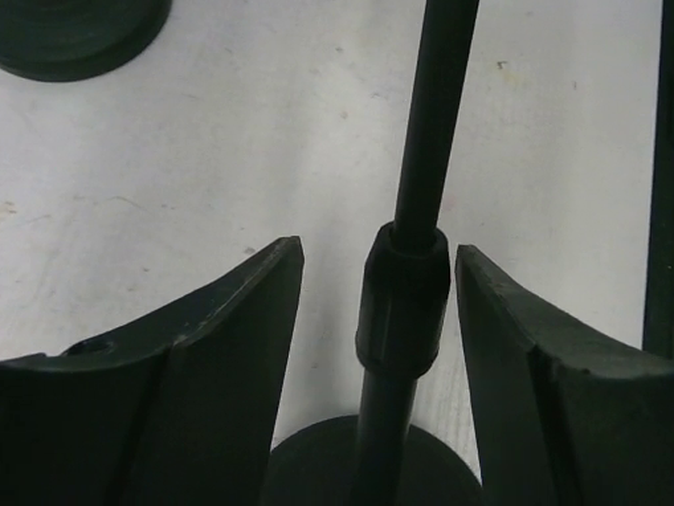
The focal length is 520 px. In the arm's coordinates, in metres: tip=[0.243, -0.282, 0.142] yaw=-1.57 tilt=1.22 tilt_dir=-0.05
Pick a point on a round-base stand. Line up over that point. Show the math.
Round-base stand: pixel (76, 28)
Where the gripper would land: (375, 253)
Gap right in the picture ≈ -0.156 m
Gap up in the picture ≈ 0.142 m
Picture right, in the arm's axes = (cos(yaw), sin(yaw)) = (cos(-1.57), sin(-1.57)) = (0.001, -1.000)
Picture up, in the arm's axes = (-sin(yaw), cos(yaw)) = (1.000, 0.001)
Move = gap right * picture right + gap up * picture up = -0.156 * (0.001, -1.000) + 0.142 * (1.000, 0.001) = (0.142, 0.156) m
Goal = tip + move = (0.243, -0.282) + (0.142, 0.156) = (0.385, -0.126) m
Distance to move = sqrt(0.142^2 + 0.156^2) = 0.211 m
Already lined up (within 0.02 m)? 0.211 >= 0.02, so no
